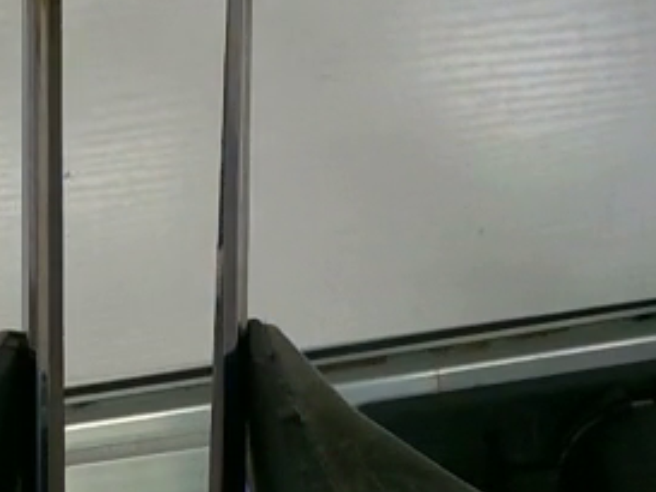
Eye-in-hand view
Operator: Compute the depth of the spot at pixel (618, 121) in camera coordinates.
[a] 68 centimeters
[b] 147 centimeters
[c] 15 centimeters
[d] 32 centimeters
Robot: [d]
Operator: Is the spot at pixel (92, 6) in front of the spot at pixel (395, 469), as seen from the camera?
[a] No
[b] Yes
Robot: [a]
Operator: how far is the spot at pixel (25, 222) from the spot at pixel (472, 106) in real life
[a] 23 centimeters
[b] 15 centimeters
Robot: [b]
Operator: quick q: the spot at pixel (438, 154) under 78 centimeters from the cam?
[a] No
[b] Yes
Robot: [b]
Operator: What's the camera's distance to the spot at pixel (176, 339)?
[a] 9 centimeters
[b] 34 centimeters
[c] 17 centimeters
Robot: [b]
Operator: What's the camera's distance to the spot at pixel (472, 106)?
[a] 46 centimeters
[b] 31 centimeters
Robot: [b]
Operator: From where this photo was taken, how far away is the spot at pixel (25, 222)?
[a] 55 centimeters
[b] 32 centimeters
[c] 96 centimeters
Robot: [b]
Operator: How far from the spot at pixel (438, 154) is the spot at pixel (92, 6)?
[a] 7 centimeters
[b] 12 centimeters
Robot: [b]
